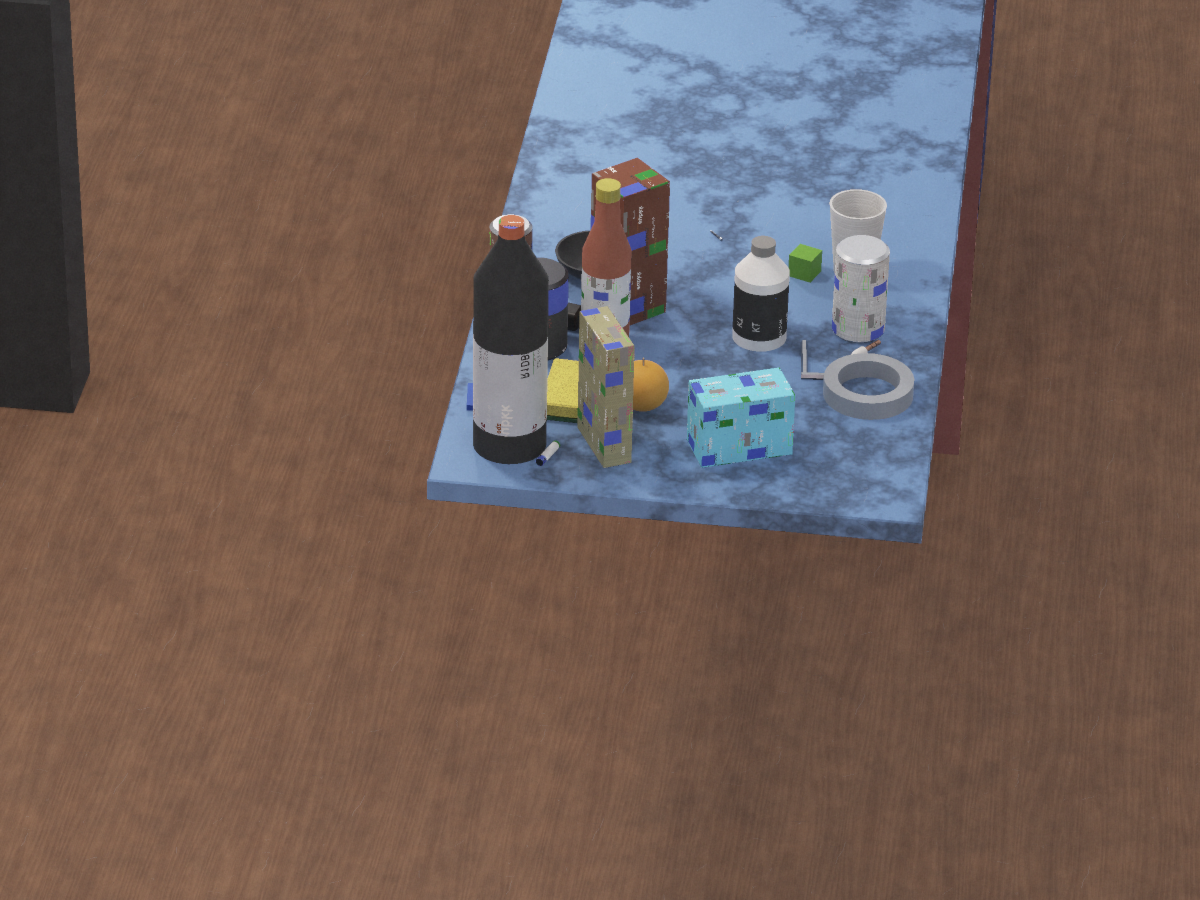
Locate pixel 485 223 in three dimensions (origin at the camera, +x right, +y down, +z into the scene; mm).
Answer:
(-191, -377, 7413)

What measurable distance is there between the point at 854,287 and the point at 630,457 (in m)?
0.390

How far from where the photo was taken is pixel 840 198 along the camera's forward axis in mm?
5608

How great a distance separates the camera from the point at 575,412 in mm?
5353

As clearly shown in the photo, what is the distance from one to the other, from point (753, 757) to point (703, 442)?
42.57 inches

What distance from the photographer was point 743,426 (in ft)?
17.295

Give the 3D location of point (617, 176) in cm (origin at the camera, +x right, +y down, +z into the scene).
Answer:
(2.1, -33.6, 546.6)

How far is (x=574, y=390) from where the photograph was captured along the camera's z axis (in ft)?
17.640

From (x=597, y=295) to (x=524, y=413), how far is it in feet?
0.808

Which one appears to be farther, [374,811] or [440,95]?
[440,95]

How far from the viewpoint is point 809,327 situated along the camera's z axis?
554.7 centimetres

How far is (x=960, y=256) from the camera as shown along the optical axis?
6676 millimetres

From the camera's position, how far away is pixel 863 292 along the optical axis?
5472 mm

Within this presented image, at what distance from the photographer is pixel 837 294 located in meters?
5.495

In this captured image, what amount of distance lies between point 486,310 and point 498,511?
157.5 cm

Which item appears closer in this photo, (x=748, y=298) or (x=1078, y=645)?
(x=748, y=298)

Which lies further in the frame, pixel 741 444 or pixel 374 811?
pixel 374 811
